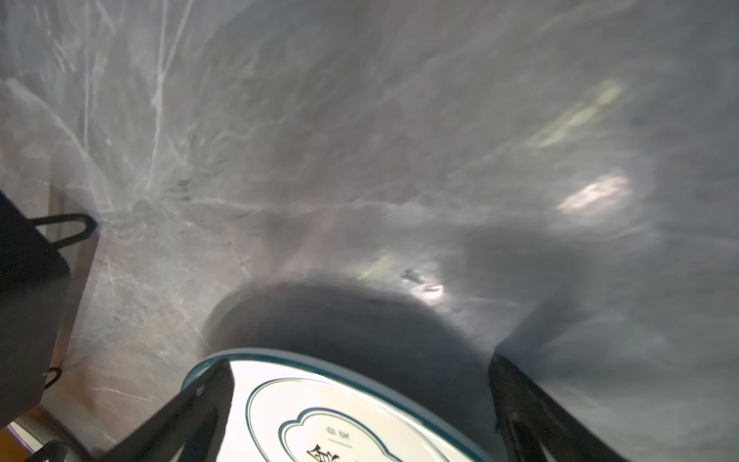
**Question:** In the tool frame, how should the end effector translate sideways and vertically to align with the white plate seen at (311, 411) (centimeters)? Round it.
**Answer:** Left 3 centimeters, down 6 centimeters

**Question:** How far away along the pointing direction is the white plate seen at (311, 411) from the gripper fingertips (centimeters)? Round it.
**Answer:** 2 centimeters

